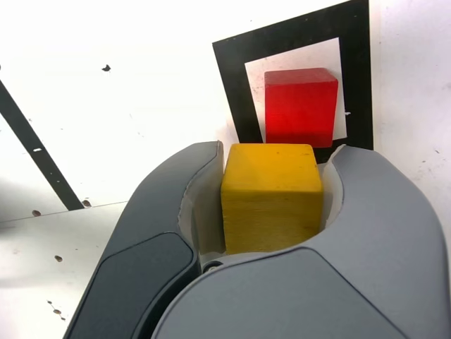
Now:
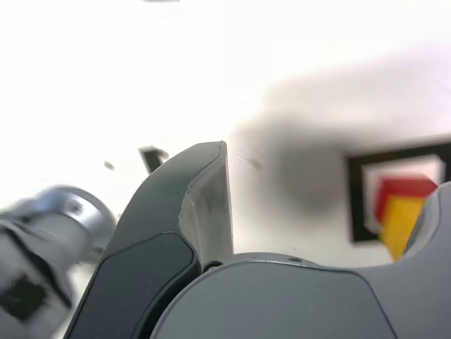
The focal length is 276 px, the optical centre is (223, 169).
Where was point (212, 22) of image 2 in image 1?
out of view
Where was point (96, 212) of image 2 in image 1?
out of view
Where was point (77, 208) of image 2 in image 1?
out of view
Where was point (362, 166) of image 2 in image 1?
[240, 60]
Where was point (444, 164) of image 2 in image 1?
[344, 48]
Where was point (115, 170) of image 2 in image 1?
out of view
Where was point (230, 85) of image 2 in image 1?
out of view
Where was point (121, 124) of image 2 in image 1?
out of view
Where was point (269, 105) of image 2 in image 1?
out of view
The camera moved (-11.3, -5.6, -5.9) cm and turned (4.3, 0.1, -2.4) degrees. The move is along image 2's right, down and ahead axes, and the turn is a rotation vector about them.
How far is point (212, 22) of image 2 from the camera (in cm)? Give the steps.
In image 1: out of view, so can't triangulate
Depth by eye ~ 21.8 cm
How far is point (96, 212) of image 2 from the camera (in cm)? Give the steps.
In image 1: out of view, so can't triangulate
Depth by eye ~ 30.5 cm
